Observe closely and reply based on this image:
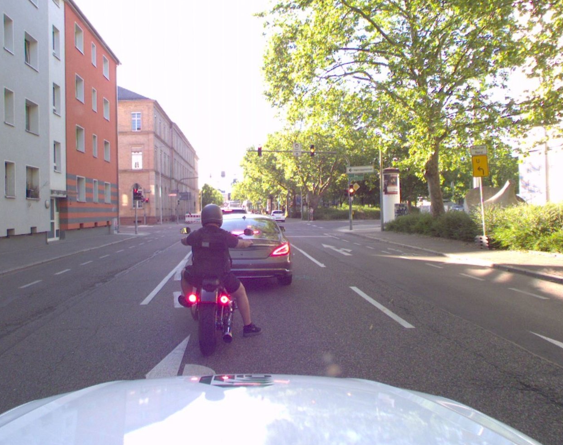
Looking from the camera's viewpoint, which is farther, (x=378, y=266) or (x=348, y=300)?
(x=378, y=266)

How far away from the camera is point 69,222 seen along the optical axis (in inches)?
837

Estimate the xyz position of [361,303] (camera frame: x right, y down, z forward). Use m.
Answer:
(1.21, 1.27, 7.31)

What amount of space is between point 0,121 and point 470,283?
51.6ft

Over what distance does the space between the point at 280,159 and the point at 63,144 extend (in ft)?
131

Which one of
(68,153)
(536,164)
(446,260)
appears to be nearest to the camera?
(446,260)

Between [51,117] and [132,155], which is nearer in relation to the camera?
[51,117]

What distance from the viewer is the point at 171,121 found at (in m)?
57.7

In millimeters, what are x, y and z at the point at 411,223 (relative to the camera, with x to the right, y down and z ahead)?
(6514, -13, 23864)

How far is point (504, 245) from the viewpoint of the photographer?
1533 cm

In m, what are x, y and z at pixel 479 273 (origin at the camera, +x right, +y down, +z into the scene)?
(4.53, 1.15, 11.05)

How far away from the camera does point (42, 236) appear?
1855 centimetres

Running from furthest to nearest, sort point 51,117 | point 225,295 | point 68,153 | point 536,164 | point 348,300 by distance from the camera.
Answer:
point 536,164, point 68,153, point 51,117, point 348,300, point 225,295

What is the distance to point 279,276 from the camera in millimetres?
8656

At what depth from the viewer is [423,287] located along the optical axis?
28.9ft

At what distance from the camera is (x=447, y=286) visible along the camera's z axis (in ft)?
29.5

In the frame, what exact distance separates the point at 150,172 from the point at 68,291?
4047 centimetres

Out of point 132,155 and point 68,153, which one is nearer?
point 68,153

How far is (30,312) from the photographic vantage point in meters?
6.74

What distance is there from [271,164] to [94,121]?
45.0 meters

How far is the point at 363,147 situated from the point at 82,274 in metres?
44.8

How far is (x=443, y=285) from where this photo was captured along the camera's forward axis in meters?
9.22

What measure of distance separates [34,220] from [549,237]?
18.3 metres
